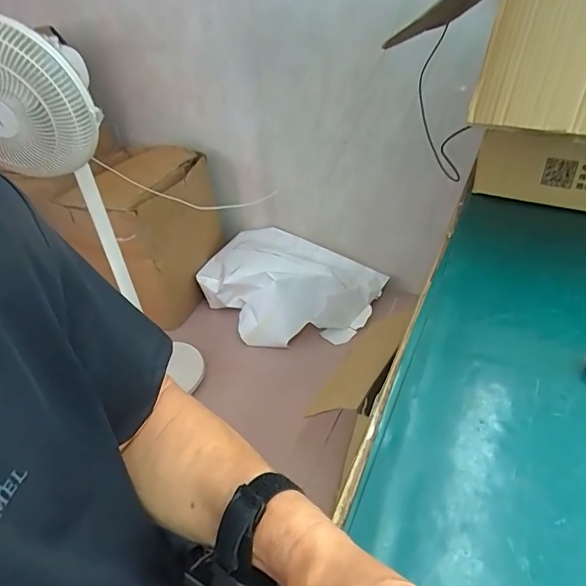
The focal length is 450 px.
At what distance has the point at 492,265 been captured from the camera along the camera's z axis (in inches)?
23.19

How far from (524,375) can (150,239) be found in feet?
4.195

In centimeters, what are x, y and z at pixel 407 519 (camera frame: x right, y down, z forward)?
(8.4, 16.6, 33.2)

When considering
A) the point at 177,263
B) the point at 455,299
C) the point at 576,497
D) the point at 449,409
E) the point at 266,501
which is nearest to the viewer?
the point at 266,501

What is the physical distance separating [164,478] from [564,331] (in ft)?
1.370

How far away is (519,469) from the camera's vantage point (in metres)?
0.358

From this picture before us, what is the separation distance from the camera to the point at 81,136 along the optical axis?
85.3 cm

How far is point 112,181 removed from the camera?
1.474m

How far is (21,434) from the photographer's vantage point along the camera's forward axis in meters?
0.221

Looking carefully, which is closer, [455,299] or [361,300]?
[455,299]

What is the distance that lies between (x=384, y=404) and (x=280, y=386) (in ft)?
3.976

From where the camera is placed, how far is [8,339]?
215 millimetres

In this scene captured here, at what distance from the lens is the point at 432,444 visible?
382 millimetres

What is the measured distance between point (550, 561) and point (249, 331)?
134.7 centimetres

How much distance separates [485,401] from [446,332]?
0.337 feet

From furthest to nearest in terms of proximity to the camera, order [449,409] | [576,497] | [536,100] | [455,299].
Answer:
[536,100], [455,299], [449,409], [576,497]

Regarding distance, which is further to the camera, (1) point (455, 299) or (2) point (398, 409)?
(1) point (455, 299)

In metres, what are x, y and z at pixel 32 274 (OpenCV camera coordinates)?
(-0.131, -0.009, 0.227)

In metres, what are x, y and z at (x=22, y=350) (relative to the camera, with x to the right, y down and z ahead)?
(-0.132, 0.028, 0.222)

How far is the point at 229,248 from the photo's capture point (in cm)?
173.1

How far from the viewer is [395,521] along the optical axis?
33.3cm

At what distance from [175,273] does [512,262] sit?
125.1 cm
